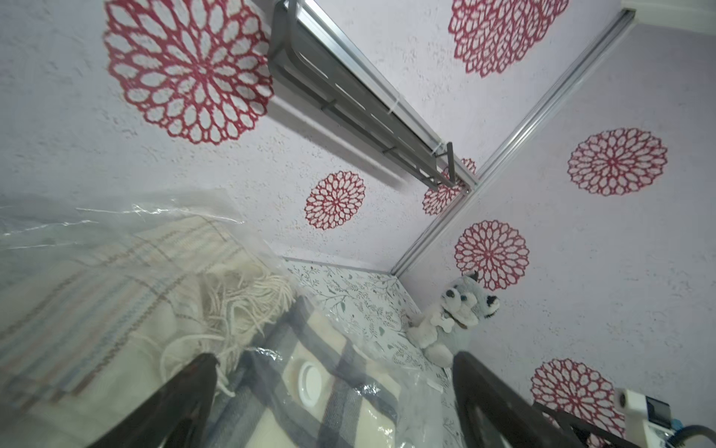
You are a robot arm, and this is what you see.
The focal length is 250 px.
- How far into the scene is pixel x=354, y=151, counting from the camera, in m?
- Close to 0.542 meters.
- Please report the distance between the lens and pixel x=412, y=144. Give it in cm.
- Looks like 50.2 centimeters.
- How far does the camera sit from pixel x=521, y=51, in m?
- That's 0.579 meters.
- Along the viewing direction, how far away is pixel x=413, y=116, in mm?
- Approximately 491 millimeters.
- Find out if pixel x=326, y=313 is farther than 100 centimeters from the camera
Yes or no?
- no
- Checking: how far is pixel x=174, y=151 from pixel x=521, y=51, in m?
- approx 0.750 meters
